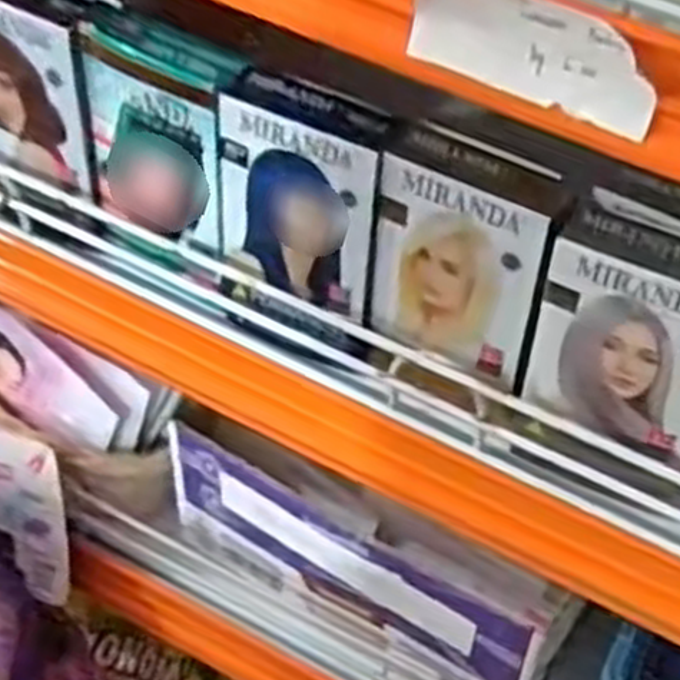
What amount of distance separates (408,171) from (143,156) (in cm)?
12.6

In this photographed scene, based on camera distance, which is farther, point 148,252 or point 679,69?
point 148,252

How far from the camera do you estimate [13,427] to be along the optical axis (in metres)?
0.65

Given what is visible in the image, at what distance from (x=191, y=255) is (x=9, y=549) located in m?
0.27

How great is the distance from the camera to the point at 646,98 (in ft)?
1.02

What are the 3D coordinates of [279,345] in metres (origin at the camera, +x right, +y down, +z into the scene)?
(-0.026, 0.003, 0.497)

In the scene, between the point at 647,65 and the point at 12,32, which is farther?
the point at 12,32

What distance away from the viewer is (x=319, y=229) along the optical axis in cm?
43.7

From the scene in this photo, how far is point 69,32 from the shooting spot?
45.7 cm

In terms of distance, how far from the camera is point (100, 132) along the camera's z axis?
1.572 ft

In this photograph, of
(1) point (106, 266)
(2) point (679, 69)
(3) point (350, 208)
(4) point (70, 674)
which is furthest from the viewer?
(4) point (70, 674)

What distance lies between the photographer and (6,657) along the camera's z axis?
613 mm

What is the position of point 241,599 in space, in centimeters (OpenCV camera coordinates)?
(-5.7, 15.0, 63.9)

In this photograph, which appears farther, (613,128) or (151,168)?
(151,168)

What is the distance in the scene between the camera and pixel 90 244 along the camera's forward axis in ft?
1.71

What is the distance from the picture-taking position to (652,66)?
0.31 m

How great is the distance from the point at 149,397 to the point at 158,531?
79 mm

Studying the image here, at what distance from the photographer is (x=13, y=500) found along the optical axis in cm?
63.0

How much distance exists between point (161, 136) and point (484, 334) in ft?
0.50

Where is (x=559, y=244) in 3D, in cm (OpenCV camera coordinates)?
(7.4, -3.2, 37.7)

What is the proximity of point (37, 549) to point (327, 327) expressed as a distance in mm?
265

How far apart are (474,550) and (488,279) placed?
189 mm

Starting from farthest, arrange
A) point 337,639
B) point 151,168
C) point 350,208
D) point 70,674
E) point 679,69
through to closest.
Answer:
1. point 70,674
2. point 337,639
3. point 151,168
4. point 350,208
5. point 679,69
